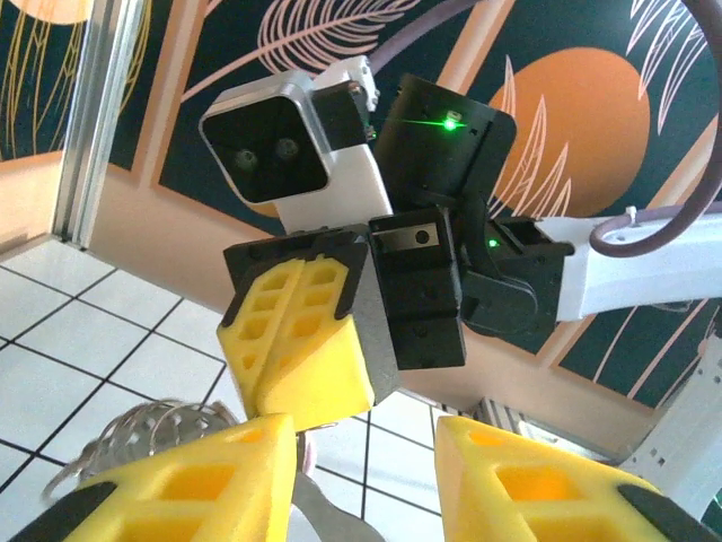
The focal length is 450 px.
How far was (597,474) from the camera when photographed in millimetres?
67

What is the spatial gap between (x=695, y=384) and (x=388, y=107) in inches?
18.23

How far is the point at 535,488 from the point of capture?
2.82 inches

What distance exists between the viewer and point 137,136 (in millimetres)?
639

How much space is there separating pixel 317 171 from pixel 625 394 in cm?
78.9

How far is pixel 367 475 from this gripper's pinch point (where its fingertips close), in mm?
460

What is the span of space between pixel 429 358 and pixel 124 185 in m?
0.634

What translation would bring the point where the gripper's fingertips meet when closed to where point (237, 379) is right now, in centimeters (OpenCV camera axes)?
(-3.8, -0.2, 4.0)

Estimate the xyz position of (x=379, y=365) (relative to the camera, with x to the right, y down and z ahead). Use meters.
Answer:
(0.007, 0.032, 0.155)

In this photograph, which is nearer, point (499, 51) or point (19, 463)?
point (19, 463)

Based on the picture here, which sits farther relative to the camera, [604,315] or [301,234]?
[604,315]

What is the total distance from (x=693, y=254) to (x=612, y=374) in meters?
0.547

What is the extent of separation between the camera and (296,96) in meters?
0.160

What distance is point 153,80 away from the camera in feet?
1.993

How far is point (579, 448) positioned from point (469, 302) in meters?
0.661

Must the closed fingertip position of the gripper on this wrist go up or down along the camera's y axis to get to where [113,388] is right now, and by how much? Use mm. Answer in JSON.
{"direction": "down", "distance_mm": 85}

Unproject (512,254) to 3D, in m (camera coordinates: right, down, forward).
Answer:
(0.093, -0.011, 0.268)

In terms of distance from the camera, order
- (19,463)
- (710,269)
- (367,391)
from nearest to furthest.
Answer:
(367,391), (710,269), (19,463)

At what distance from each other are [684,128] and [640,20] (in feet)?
0.504

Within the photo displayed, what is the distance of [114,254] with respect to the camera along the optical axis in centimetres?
71.5

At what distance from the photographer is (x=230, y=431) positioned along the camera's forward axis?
0.081m

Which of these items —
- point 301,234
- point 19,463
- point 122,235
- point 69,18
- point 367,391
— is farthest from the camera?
point 122,235

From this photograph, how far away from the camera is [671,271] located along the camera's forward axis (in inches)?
11.07

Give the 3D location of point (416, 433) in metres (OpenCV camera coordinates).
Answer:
(0.080, 0.219, 0.613)

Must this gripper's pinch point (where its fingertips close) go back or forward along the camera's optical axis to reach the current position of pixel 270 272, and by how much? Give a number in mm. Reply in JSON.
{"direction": "forward", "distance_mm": 79}

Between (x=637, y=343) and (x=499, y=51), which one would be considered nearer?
(x=499, y=51)

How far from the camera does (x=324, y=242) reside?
0.177 m
